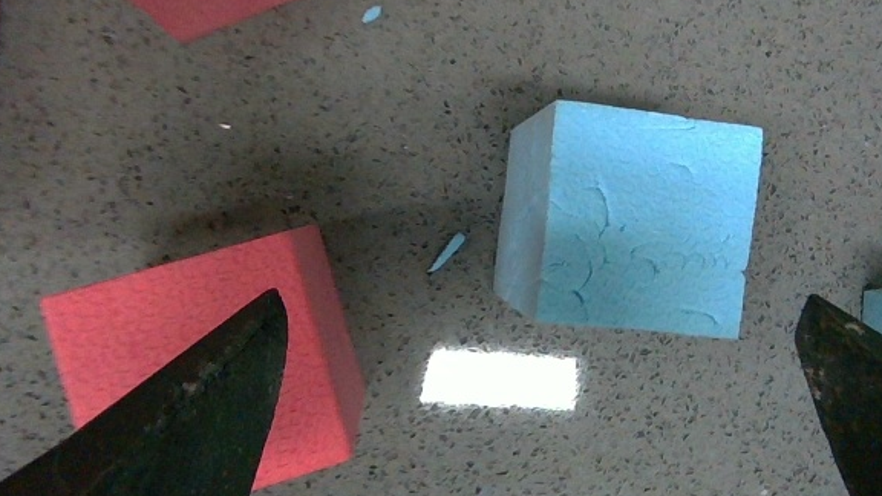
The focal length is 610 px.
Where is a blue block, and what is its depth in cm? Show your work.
Position in the image: (627, 225)
Opposite edges: (614, 326), (640, 112)
Span in the image = √((640 − 614)² + (326 − 112)²) = 216 px
Actual span ≈ 5.8 cm
Distance from the camera = focal length × actual span ÷ span in the image = 610 × 5.8 ÷ 216 = 16.4 cm
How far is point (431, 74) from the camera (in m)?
0.218
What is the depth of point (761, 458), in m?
0.236
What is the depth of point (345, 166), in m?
0.211
